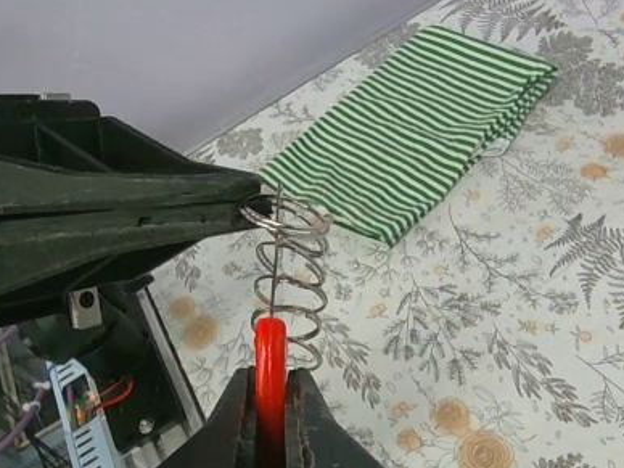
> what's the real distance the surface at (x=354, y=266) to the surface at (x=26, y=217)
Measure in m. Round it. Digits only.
0.47
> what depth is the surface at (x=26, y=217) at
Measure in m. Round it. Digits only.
0.15
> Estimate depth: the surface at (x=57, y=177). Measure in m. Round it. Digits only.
0.15
